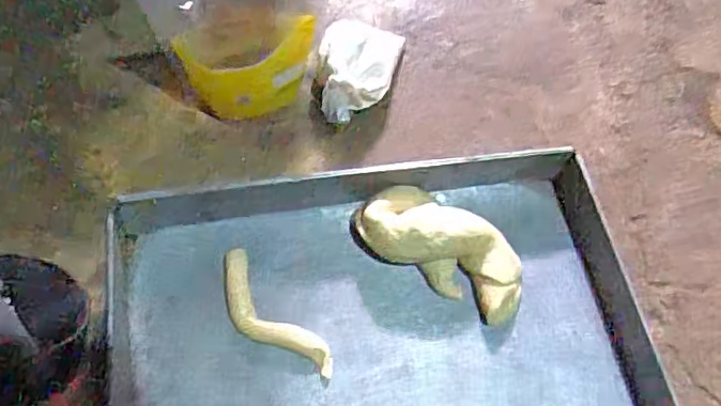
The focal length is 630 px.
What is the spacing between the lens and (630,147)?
61.0 centimetres

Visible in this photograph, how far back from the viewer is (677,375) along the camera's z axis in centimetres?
52.1

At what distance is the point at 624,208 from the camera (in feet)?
1.916

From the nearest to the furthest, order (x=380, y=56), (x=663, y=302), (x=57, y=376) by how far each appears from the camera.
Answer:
1. (x=57, y=376)
2. (x=663, y=302)
3. (x=380, y=56)

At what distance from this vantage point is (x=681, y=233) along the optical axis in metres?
0.577

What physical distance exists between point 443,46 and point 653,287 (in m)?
0.316

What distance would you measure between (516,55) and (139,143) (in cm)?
39.5

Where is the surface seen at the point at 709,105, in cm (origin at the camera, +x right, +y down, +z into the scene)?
(35.2, -9.9, 63.1)

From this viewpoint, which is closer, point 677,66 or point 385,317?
point 385,317

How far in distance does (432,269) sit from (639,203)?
21.0 centimetres

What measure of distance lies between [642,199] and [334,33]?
0.331 m

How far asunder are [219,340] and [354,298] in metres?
0.118

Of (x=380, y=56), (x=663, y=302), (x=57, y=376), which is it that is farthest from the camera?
(x=380, y=56)

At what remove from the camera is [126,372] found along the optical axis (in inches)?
19.69

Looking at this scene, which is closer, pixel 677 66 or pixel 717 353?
pixel 717 353

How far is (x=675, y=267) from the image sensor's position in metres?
0.561

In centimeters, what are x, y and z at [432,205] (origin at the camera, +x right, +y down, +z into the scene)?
(6.2, 0.2, 54.0)

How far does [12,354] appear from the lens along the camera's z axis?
478mm

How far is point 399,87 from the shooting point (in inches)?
25.62

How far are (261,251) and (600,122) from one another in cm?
35.6

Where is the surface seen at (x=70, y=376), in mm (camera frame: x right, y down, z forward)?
(-227, 136, 490)

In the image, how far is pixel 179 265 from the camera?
0.532 meters
